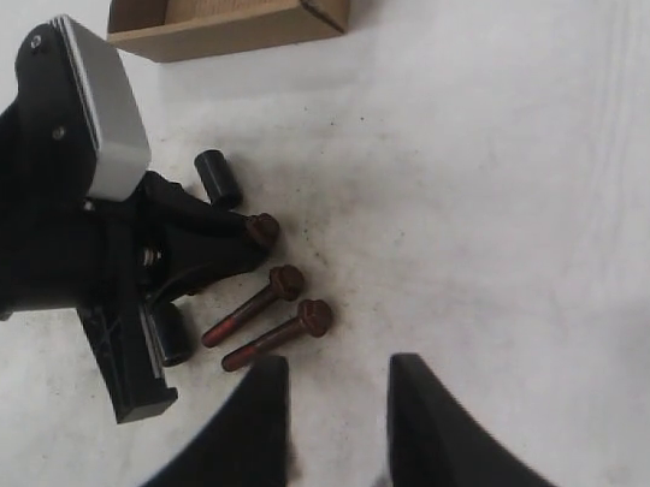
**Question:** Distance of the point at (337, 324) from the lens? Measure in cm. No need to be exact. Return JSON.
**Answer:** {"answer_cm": 30}

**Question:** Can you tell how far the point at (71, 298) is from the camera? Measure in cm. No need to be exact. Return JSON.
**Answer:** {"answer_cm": 25}

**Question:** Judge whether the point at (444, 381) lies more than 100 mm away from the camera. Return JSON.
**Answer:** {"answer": true}

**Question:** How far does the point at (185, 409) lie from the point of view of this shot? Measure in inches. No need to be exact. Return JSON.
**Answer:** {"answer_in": 14}

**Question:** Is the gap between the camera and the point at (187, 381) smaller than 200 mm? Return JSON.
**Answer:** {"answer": false}

